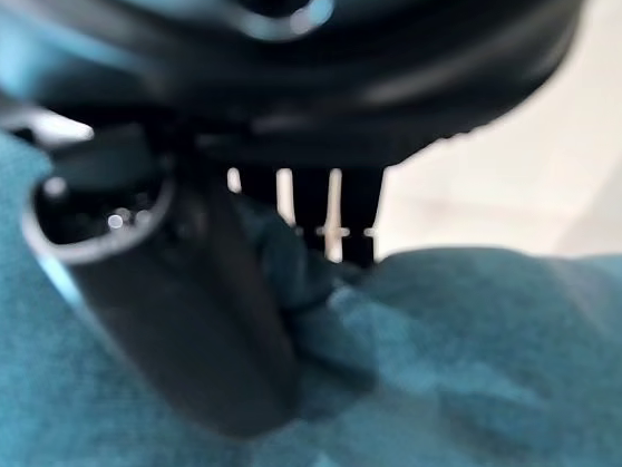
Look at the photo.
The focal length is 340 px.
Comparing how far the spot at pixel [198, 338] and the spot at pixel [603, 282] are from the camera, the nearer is the spot at pixel [198, 338].
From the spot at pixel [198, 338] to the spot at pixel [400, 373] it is 5.1 centimeters.
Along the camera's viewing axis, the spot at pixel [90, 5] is 4.2 centimeters out.
